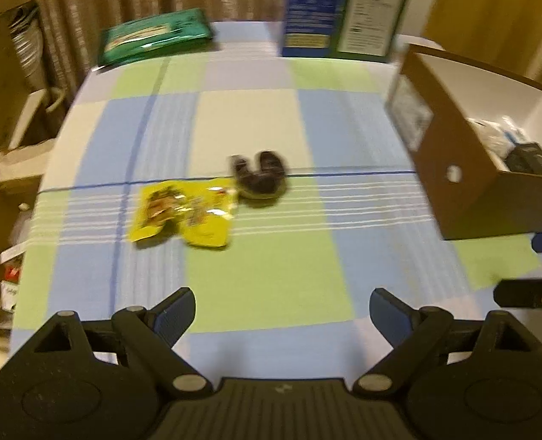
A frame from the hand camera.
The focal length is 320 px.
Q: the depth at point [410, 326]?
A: ~9.4 cm
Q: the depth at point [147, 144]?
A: ~37.8 cm
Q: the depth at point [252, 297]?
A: ~28.3 cm
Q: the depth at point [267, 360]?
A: ~25.2 cm
